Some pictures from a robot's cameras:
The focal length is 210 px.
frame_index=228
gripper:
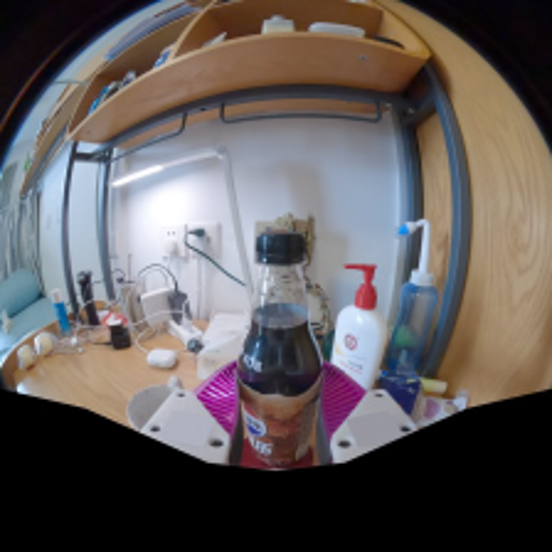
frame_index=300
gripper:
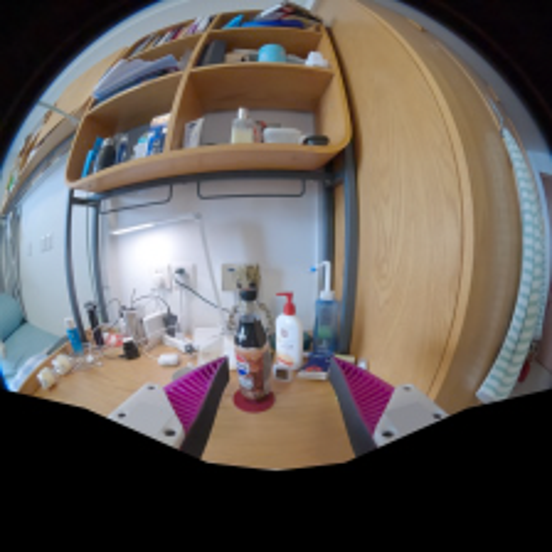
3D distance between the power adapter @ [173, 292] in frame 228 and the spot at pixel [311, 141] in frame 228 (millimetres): 466
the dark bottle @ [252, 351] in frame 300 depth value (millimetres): 358
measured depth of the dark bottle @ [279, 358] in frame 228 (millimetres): 112
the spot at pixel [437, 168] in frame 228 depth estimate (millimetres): 275
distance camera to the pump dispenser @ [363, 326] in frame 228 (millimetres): 237
